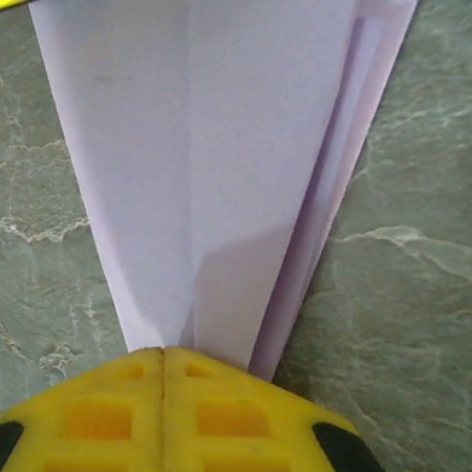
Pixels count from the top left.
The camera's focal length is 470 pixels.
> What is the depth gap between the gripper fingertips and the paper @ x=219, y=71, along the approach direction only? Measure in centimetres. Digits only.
2.1
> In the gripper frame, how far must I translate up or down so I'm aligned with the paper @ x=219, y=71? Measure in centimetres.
up 5.4
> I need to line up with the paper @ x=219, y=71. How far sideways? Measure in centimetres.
right 0.9
